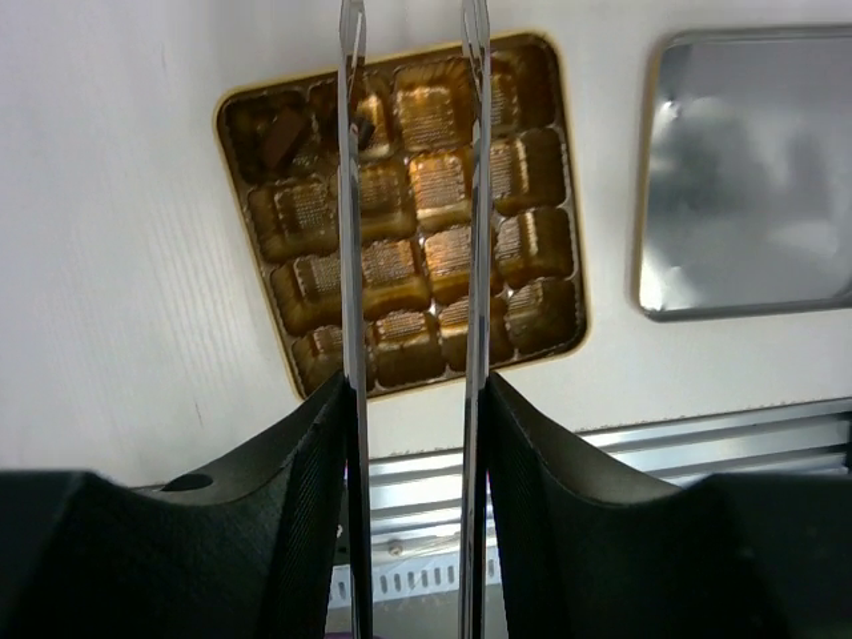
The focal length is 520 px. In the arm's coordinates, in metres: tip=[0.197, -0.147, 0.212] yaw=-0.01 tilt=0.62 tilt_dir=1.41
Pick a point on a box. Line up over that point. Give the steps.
Box: at (400, 213)
Going straight down, the gripper lands at: (386, 273)
Offset right in the image ≈ 0.009 m
Offset up in the image ≈ 0.037 m
Image right, in the arm's axes = (cos(yaw), sin(yaw)) = (cos(-0.01), sin(-0.01)) = (1.000, -0.010)
Image up, in the arm's axes = (-sin(yaw), cos(yaw)) = (0.010, 1.000)
Move = offset right × image right + offset up × image up = 0.009 × (1.000, -0.010) + 0.037 × (0.010, 1.000) = (0.009, 0.037) m
Target = tip + move = (0.197, -0.147) + (0.009, 0.037) = (0.206, -0.110) m
Length of the move = √(0.009² + 0.037²) = 0.038 m
Lined up before the move (within 0.02 m)? 0.038 ≥ 0.02, so no
